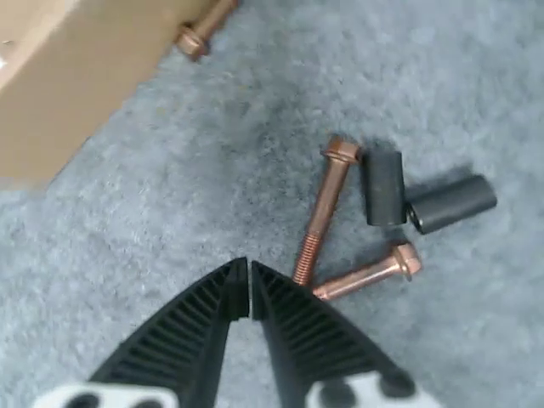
(1) Which is further into the scene, the surface at (x=47, y=284) or the copper bolt at pixel (x=327, y=208)?
Solution: The surface at (x=47, y=284).
(2) What is the depth value of the surface at (x=134, y=183)?
Solution: 212mm.
(3) Estimate the distance between the camera and the surface at (x=326, y=290).
Solution: 185mm.
(4) how far between the surface at (x=134, y=183) and the surface at (x=47, y=284)
Solution: 79mm.
(5) Which of the surface at (x=500, y=259) and the surface at (x=104, y=281) is the camera farther from?
Solution: The surface at (x=104, y=281).
